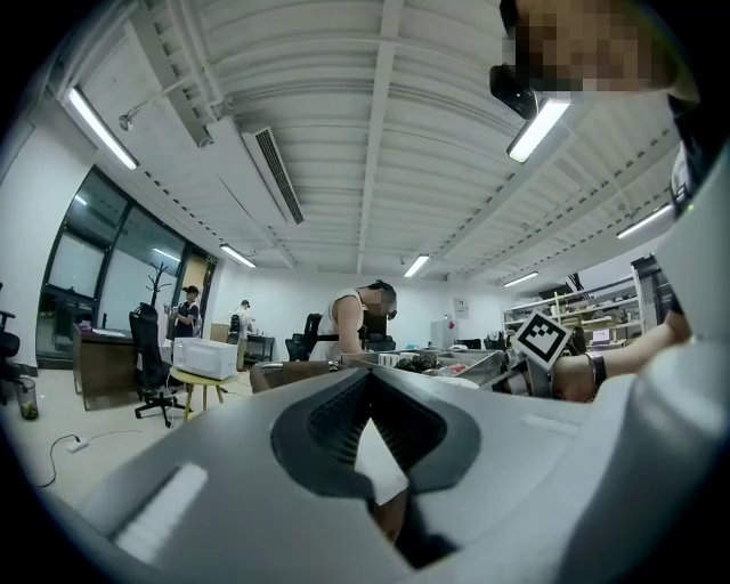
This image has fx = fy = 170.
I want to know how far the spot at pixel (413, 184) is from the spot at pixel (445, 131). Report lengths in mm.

about 788 millimetres

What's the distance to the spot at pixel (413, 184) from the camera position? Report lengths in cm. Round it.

about 209 centimetres

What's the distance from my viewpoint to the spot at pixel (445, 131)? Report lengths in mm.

about 1381 millimetres

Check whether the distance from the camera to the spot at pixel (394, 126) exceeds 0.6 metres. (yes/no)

yes

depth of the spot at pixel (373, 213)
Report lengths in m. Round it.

about 2.66 metres

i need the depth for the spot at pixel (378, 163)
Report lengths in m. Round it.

about 1.85 metres

